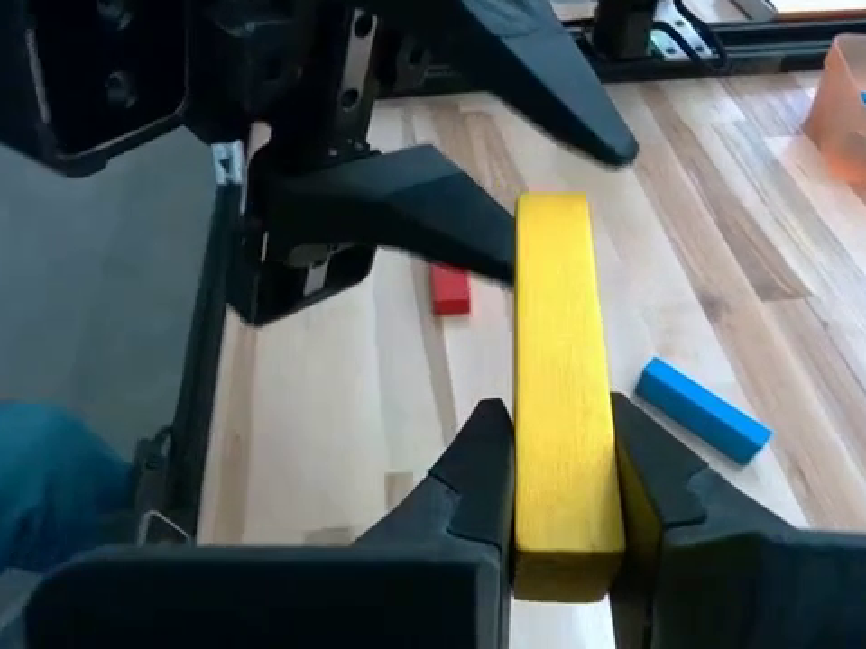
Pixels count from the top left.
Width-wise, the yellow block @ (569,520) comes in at 14 millimeters.
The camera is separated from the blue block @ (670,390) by 335 millimeters.
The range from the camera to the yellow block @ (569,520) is 76 millimeters.
